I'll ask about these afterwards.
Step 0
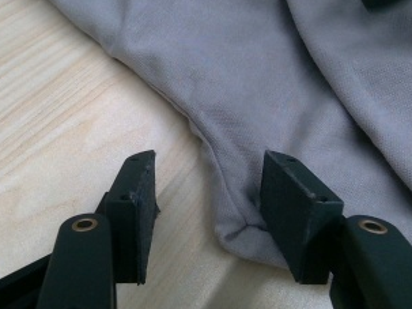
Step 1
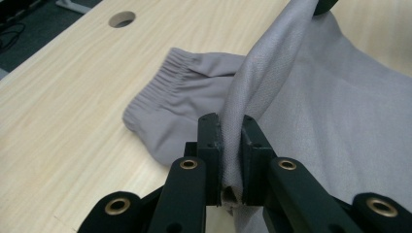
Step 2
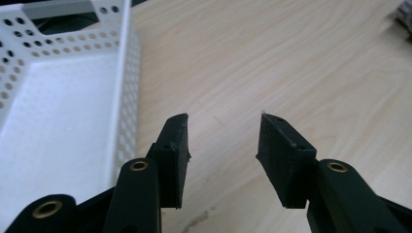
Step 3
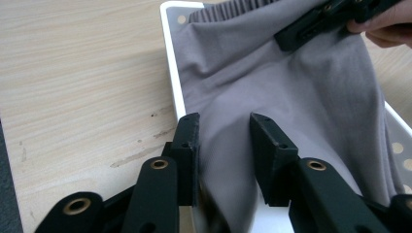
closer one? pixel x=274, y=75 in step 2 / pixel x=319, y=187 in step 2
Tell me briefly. Pixel x=319, y=187 in step 2.
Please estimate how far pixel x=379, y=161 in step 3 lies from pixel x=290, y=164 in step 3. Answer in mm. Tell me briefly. Best guess: 122 millimeters.
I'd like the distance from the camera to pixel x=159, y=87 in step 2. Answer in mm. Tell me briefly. Roughly 263 millimeters from the viewpoint.
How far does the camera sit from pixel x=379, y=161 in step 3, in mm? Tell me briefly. Estimated at 151 millimeters.
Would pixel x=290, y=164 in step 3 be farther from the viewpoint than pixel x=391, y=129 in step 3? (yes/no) no
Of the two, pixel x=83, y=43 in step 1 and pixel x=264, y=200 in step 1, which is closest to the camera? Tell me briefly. Pixel x=264, y=200 in step 1.
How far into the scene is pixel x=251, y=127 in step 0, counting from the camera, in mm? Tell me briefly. It's about 111 millimeters away.
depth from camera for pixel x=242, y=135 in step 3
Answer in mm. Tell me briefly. 124 millimeters from the camera.
